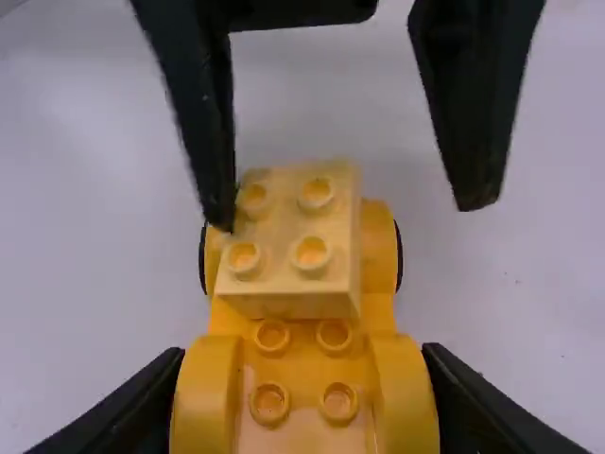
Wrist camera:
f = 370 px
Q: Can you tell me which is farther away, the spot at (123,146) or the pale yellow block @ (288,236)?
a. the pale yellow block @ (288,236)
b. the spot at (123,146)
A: b
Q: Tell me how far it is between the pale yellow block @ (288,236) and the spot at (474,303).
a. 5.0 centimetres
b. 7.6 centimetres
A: b
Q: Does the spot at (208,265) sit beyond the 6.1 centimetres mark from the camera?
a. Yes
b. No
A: a
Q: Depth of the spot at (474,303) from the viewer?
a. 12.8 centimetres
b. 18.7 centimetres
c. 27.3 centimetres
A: a
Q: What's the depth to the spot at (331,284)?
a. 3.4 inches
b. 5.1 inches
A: a
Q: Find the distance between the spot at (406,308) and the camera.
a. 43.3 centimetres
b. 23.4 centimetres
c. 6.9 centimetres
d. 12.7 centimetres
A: d
